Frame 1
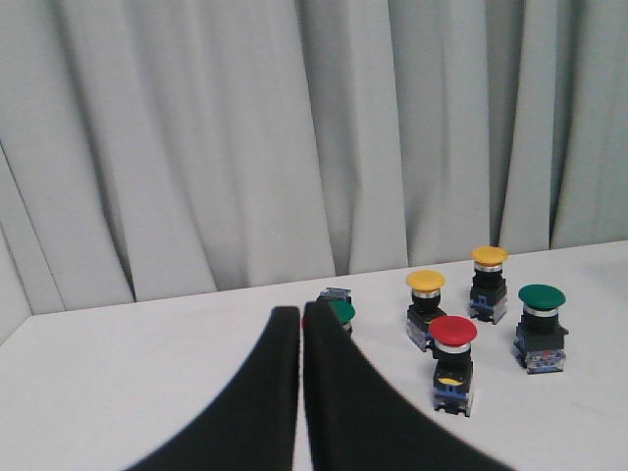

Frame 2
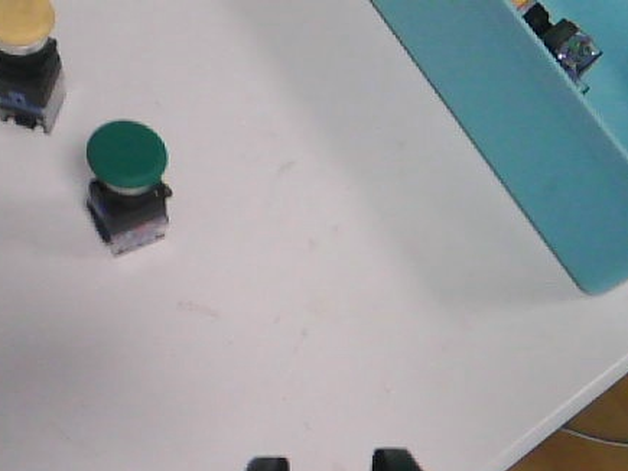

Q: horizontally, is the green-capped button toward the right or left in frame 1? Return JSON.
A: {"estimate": "right"}
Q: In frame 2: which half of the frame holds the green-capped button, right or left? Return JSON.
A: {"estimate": "left"}
